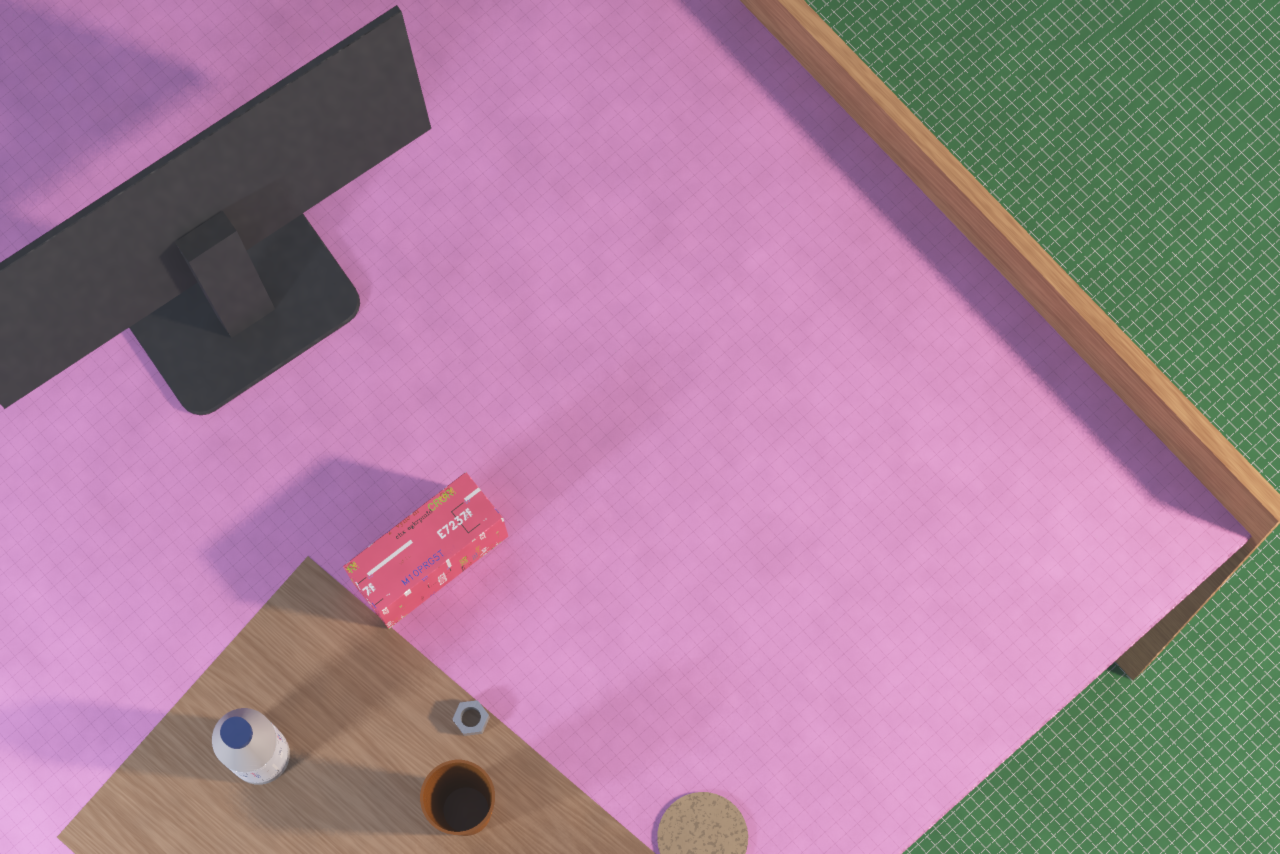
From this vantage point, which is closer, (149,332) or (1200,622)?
(149,332)

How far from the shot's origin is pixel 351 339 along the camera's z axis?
122.39 inches

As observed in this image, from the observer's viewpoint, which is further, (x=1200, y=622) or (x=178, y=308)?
(x=1200, y=622)

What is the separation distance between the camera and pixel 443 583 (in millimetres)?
3029

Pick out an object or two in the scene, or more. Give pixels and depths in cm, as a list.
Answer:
- cup (458, 798): 298.5 cm
- bottle (250, 746): 286.4 cm

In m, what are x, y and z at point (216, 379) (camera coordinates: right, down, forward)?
(-0.444, -0.050, 3.091)

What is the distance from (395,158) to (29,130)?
0.40m

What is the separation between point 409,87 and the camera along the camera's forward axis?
288.0 cm

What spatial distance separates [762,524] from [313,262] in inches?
21.69

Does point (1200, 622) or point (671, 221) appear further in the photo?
point (1200, 622)

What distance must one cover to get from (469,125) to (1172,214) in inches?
50.67

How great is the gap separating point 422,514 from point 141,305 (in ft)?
1.15

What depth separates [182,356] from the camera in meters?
3.10

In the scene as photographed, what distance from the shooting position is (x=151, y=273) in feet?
9.45

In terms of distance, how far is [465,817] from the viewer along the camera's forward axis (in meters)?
2.98

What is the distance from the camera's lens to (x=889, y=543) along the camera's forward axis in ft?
9.99

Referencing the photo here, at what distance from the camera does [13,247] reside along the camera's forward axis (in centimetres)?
314.0

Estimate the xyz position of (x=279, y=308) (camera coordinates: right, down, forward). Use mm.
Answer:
(-380, -125, 3108)
